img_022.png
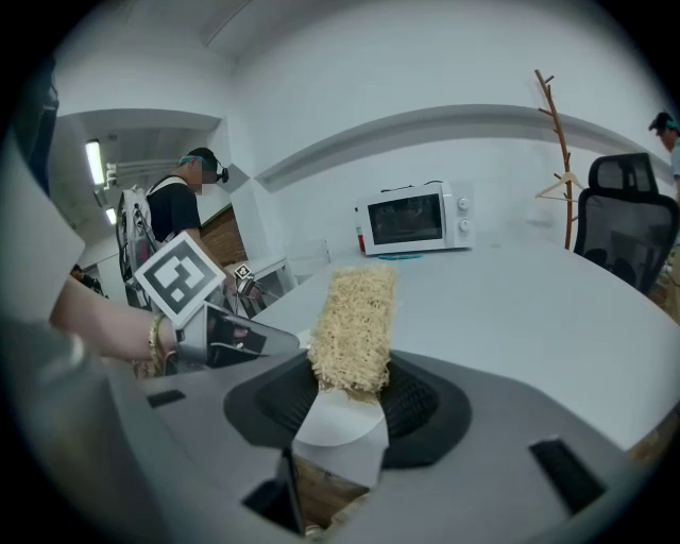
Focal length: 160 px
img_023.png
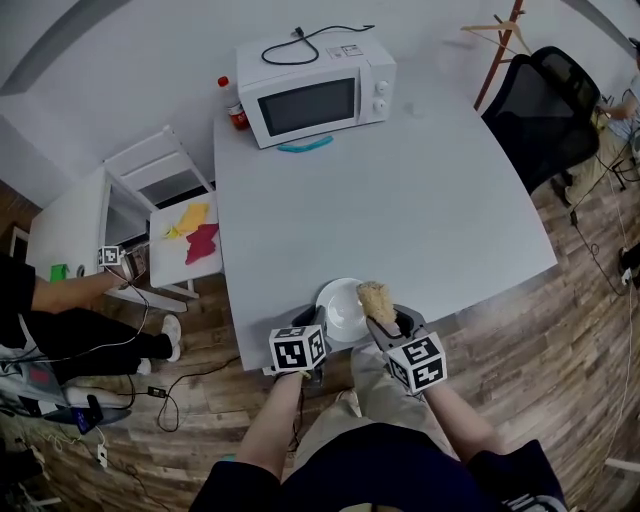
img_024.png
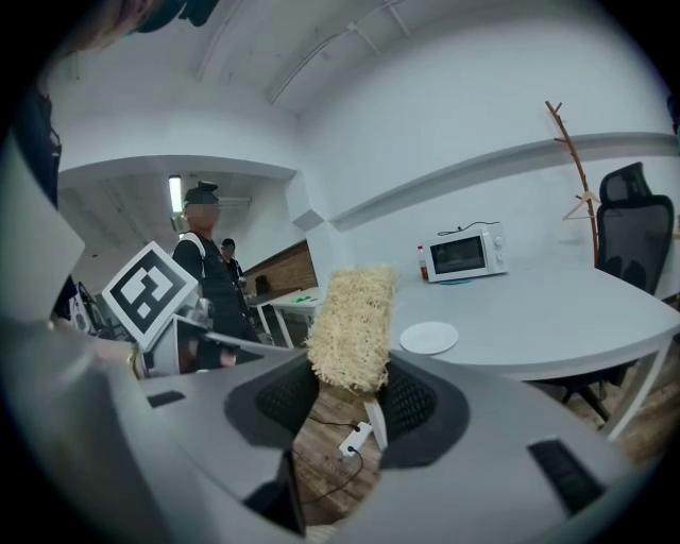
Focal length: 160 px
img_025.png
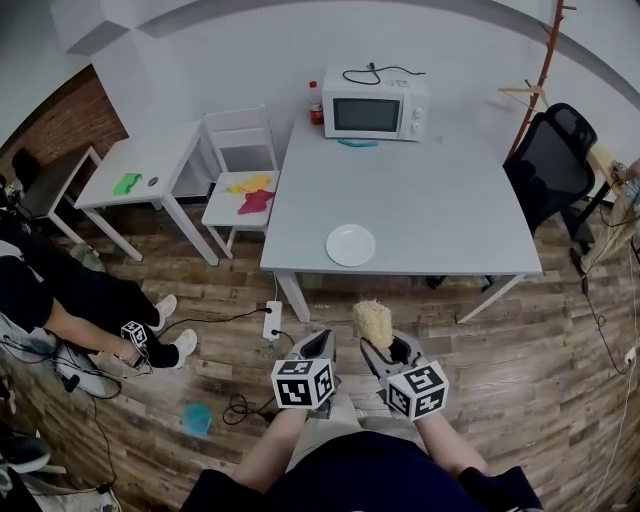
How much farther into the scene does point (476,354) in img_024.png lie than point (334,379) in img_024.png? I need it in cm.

~17.0 centimetres

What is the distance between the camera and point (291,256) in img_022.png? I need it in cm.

~113.1 centimetres

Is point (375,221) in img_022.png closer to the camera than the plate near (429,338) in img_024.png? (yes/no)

no

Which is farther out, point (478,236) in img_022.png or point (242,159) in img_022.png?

point (242,159) in img_022.png

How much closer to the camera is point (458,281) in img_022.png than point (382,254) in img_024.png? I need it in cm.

121.1 centimetres

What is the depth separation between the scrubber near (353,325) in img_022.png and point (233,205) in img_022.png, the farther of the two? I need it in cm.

~128.7 centimetres

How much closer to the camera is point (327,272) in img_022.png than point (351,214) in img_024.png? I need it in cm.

105.6 centimetres

